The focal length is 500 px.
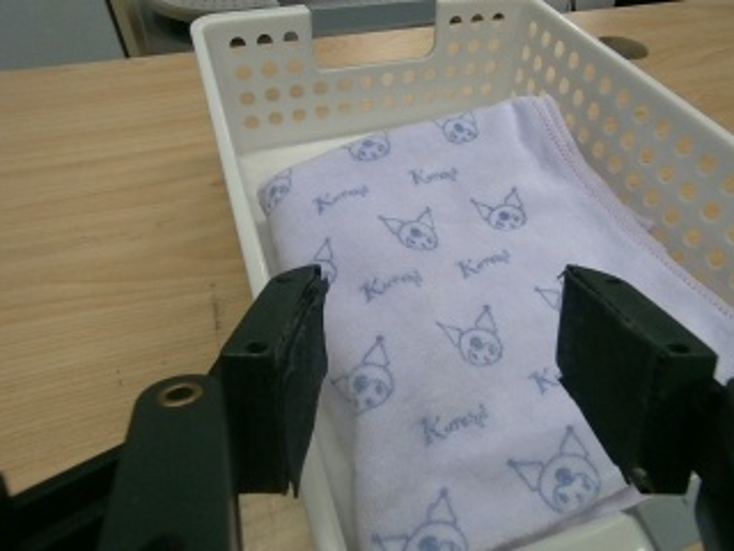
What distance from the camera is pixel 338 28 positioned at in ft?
5.742

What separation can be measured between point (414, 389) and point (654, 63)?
0.421m

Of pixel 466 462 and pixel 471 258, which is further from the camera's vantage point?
pixel 471 258

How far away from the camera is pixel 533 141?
10.60 inches

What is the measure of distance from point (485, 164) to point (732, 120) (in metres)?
0.256

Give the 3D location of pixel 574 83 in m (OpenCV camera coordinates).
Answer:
(0.121, -0.111, 0.282)

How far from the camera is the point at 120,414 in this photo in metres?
0.205

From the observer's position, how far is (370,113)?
32.9cm

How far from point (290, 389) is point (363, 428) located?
0.097m

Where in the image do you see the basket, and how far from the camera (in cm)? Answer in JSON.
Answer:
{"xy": [707, 196], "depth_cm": 21.8}

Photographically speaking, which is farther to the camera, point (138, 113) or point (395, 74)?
point (138, 113)

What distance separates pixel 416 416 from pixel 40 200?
9.90 inches

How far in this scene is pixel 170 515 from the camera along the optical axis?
0.050 metres

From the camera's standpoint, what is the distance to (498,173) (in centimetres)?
25.8

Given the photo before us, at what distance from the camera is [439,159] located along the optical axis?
0.841 ft

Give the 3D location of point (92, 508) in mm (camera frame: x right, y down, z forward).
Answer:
(-35, 30, 64)

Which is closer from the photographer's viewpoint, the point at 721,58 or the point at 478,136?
the point at 478,136

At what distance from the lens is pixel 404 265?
0.699 feet
